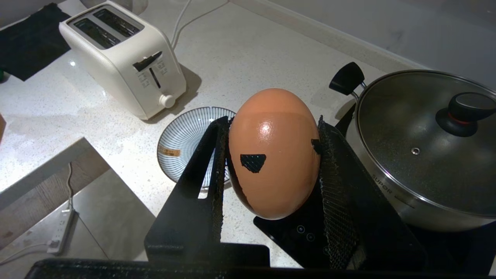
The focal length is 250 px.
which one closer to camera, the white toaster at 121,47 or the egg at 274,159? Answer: the egg
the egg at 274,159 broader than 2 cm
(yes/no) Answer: yes
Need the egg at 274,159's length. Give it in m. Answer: 0.056 m
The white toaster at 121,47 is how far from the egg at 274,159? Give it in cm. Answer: 44.5 cm
